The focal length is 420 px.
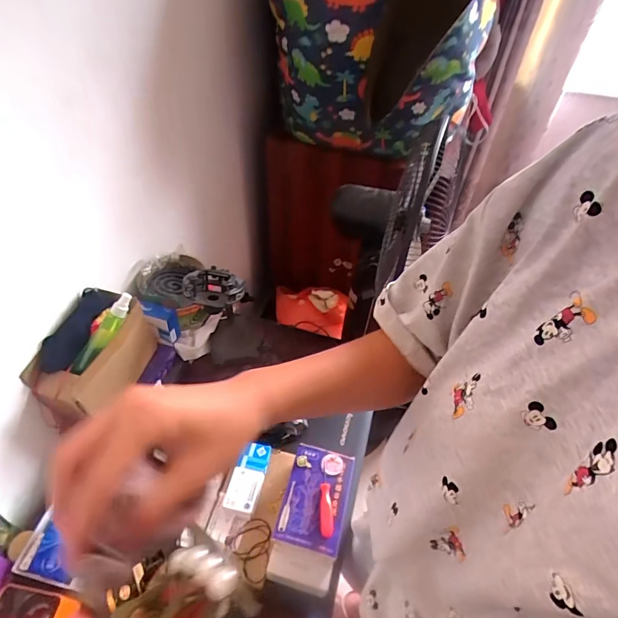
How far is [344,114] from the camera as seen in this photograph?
1035mm

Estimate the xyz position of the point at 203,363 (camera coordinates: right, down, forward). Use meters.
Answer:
(-0.224, 0.116, 0.893)

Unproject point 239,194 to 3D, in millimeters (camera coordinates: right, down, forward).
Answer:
(-214, -352, 1290)

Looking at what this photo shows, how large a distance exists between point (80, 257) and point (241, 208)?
494mm

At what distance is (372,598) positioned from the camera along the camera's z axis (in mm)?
463

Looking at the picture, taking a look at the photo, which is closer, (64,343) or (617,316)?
(617,316)

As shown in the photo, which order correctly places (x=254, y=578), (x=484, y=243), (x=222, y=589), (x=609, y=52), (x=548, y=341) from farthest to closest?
(x=609, y=52)
(x=254, y=578)
(x=484, y=243)
(x=548, y=341)
(x=222, y=589)

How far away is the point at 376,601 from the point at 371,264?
69.2 centimetres

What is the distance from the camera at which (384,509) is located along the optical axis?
37.6 cm

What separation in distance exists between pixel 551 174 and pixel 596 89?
1.803 metres

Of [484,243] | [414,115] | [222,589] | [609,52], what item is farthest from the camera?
[609,52]

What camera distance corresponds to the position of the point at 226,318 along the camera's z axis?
96.5 cm

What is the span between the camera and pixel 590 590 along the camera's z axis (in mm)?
184

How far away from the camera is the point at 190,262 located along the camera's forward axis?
92.3 cm

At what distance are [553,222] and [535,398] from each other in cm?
10.5

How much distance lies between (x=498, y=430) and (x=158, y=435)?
0.679 feet

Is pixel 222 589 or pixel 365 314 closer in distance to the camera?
pixel 222 589

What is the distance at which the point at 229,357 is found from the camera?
0.918 meters

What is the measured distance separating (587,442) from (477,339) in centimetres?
9.3

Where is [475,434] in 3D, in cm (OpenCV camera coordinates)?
(11.0, 8.3, 27.7)

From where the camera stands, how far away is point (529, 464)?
0.837ft

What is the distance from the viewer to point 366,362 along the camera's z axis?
369mm

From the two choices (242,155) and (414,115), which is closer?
(414,115)
